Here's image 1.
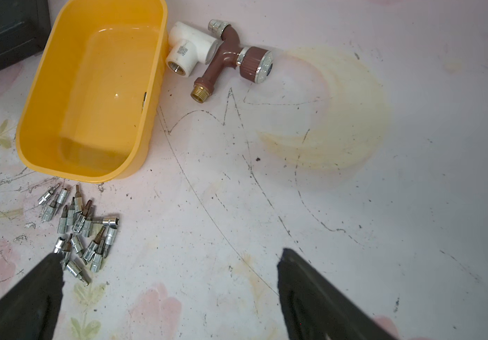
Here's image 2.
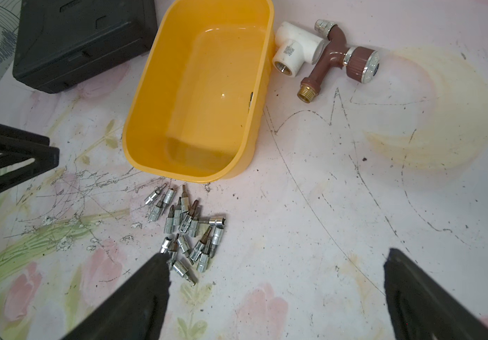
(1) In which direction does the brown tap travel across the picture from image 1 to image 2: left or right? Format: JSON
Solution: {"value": "right"}
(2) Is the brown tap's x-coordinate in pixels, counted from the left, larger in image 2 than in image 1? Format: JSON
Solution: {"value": "yes"}
